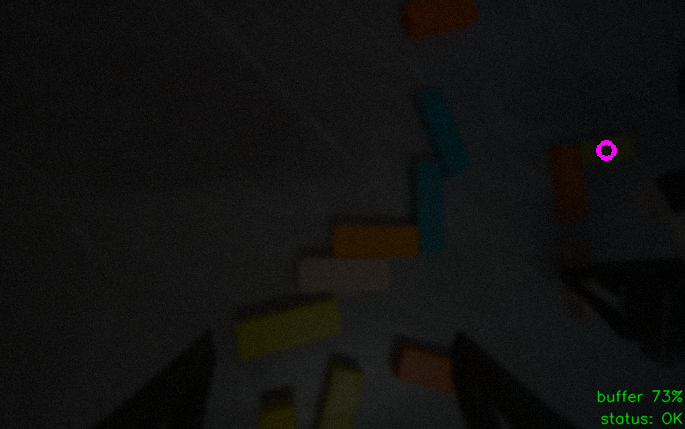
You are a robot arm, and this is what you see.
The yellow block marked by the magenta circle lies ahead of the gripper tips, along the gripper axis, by 23.6 cm.
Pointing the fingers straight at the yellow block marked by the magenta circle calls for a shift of 33.9 cm right and 1.6 cm up.
